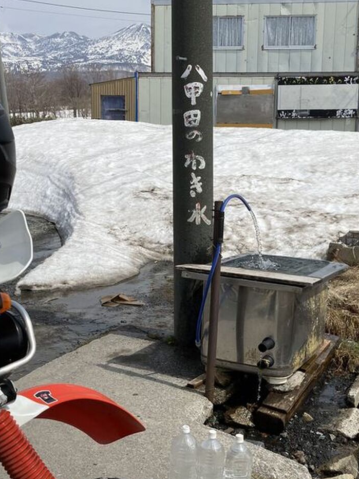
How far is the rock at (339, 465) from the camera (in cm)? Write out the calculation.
Edges: (318, 468), (358, 470)
Actual size ~ 28.0 cm
Size in pixels = sqrt((358 - 318)**2 + (470 - 468)**2) = 40 px
Focal length ~ 670 px
Distance from the camera = focal length * actual size / size in pixels = 670 * 28.0 / 40 = 469.0 cm
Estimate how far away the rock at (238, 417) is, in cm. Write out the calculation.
Edges: (223, 417), (252, 417)
Actual size ~ 22.4 cm
Size in pixels = 252 - 223 = 29 px
Distance from the camera = focal length * actual size / size in pixels = 670 * 22.4 / 29 = 517.5 cm
